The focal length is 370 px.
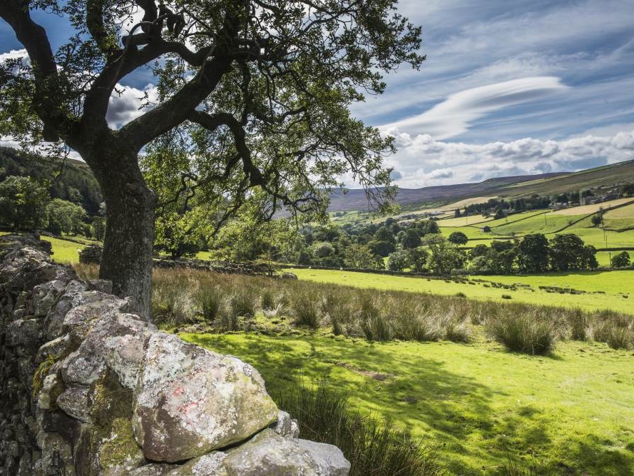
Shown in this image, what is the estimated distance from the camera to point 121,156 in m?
6.13

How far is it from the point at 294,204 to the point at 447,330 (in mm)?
5707

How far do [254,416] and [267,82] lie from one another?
7.93 meters

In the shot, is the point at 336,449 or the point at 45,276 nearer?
the point at 336,449

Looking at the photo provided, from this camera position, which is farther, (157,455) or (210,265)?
(210,265)

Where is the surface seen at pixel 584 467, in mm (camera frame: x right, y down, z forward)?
(2744, 2354, 3682)

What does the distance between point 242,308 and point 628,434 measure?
9180mm

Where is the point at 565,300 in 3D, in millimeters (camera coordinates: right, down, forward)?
(18434, 4591, 26631)

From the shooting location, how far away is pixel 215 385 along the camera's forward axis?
1.55m

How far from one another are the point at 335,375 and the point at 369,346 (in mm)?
2510

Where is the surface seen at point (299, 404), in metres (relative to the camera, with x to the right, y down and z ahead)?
(-0.17, 1.71, 3.80)

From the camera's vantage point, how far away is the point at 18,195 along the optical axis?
23.5 ft

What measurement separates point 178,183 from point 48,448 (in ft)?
29.7

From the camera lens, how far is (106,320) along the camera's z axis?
89.5 inches

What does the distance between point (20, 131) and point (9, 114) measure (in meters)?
0.70

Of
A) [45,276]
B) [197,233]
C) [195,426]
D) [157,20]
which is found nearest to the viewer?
[195,426]

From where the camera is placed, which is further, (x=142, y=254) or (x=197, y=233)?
(x=197, y=233)

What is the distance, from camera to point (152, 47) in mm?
6890

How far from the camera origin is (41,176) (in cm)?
713

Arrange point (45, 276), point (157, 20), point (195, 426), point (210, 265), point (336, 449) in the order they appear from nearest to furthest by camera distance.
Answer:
point (195, 426) → point (336, 449) → point (45, 276) → point (157, 20) → point (210, 265)

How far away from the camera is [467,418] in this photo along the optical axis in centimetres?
474

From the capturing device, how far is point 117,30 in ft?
21.3

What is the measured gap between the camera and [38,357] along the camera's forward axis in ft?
8.72
